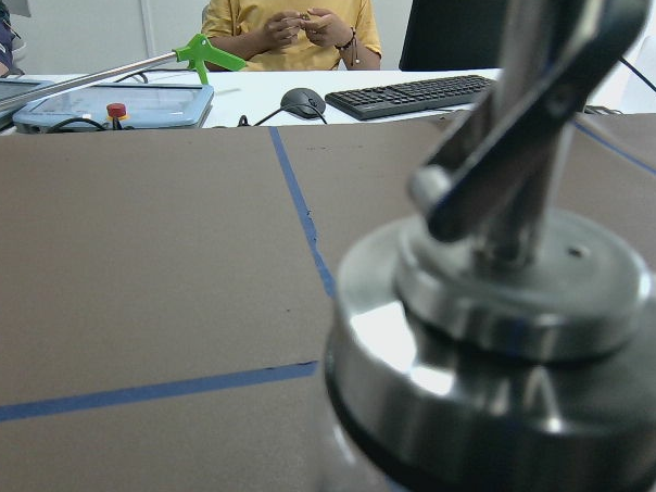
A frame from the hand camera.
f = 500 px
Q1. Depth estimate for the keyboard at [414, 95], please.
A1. 1.046 m.

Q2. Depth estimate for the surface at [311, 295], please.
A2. 0.337 m.

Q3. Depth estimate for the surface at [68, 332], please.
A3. 0.298 m.

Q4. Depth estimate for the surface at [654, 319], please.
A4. 0.170 m.

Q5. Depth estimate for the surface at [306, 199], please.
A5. 0.457 m.

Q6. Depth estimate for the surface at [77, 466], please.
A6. 0.225 m.

